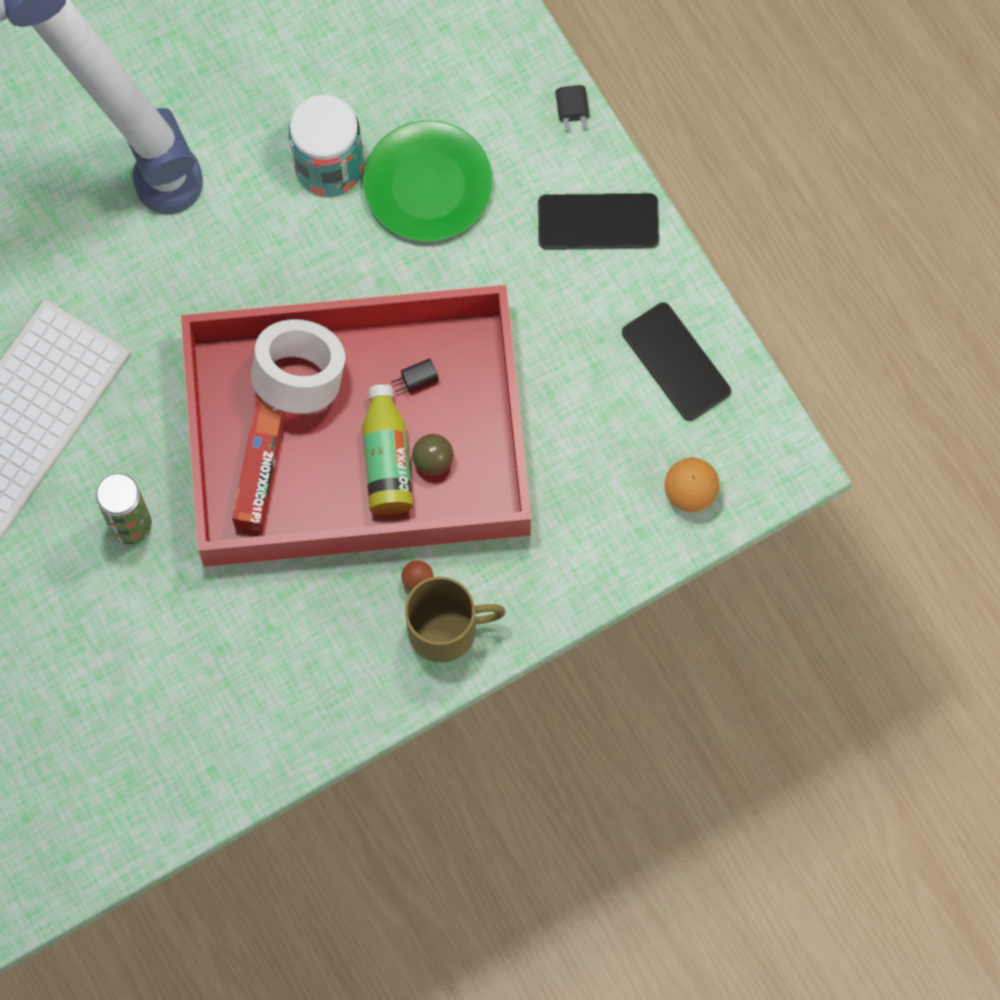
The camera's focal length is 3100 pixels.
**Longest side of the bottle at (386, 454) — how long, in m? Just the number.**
0.16

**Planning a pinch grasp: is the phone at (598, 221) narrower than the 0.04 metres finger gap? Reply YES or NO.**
NO

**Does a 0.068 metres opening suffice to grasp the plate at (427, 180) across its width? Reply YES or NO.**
NO

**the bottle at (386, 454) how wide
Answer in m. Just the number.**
0.05

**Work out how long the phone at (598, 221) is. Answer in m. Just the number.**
0.15

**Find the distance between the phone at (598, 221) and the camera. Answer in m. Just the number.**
3.89

